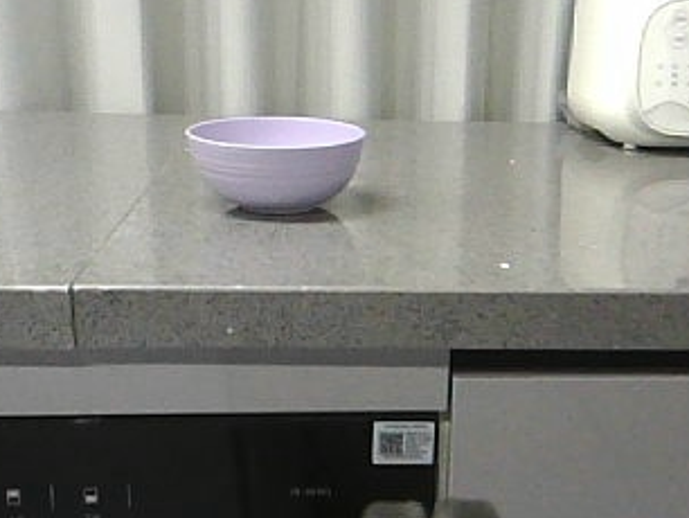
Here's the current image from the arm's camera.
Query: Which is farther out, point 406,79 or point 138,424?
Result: Point 406,79, I'd say.
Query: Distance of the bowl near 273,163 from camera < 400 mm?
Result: nope
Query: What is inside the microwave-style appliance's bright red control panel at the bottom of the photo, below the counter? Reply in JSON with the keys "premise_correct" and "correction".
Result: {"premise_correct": false, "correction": "The panel below the counter is black, not bright red."}
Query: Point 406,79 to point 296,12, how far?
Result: That's roughly 146 mm.
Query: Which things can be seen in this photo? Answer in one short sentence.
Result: A light purple bowl, a grey speckled countertop, part of a white appliance, a pale ridged backdrop, a black panel with a QR-code label, a grey cabinet front and the gripper's tips.
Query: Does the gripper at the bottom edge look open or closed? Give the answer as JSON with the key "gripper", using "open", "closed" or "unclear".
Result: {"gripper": "unclear"}
